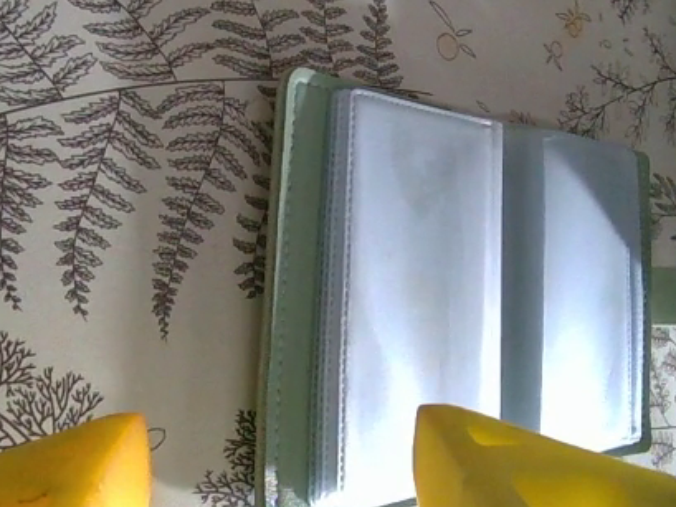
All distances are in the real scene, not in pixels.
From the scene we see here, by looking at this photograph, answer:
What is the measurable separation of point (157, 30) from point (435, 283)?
0.291ft

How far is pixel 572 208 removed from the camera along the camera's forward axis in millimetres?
199

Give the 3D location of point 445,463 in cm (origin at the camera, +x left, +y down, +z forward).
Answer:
(-1.3, 2.5, 8.2)

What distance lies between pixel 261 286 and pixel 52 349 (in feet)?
0.157

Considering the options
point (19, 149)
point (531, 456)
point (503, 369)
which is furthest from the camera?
point (503, 369)

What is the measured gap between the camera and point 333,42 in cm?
15.9

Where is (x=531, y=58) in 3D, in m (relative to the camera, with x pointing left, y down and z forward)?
(-0.061, -0.062, 0.208)

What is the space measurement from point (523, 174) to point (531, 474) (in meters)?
0.123

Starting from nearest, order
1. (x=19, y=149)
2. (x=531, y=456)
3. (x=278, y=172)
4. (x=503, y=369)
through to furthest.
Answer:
(x=531, y=456)
(x=19, y=149)
(x=278, y=172)
(x=503, y=369)

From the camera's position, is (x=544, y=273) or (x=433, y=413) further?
(x=544, y=273)

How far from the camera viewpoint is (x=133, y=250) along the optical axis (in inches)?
5.05

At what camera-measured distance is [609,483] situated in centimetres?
7.4

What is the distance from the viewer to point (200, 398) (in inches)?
5.44

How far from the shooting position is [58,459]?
0.075 metres

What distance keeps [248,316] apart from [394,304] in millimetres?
34

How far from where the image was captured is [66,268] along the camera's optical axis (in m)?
0.120

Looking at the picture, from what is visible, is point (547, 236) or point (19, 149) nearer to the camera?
point (19, 149)

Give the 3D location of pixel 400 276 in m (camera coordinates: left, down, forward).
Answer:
(-0.014, 0.005, 0.156)

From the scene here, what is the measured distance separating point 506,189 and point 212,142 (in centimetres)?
8.5

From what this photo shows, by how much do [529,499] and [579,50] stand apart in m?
0.188

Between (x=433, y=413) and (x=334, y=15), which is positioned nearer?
(x=433, y=413)

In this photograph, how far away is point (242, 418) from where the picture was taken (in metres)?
0.144

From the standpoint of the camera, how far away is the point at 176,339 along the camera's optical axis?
5.29 inches
